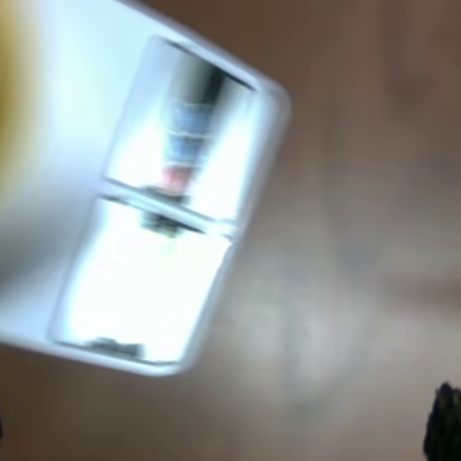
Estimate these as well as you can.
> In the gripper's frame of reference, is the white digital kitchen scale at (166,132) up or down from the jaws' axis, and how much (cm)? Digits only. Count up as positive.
3.0
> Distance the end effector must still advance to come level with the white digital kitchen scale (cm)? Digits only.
14.2
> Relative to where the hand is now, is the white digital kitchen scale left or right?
left
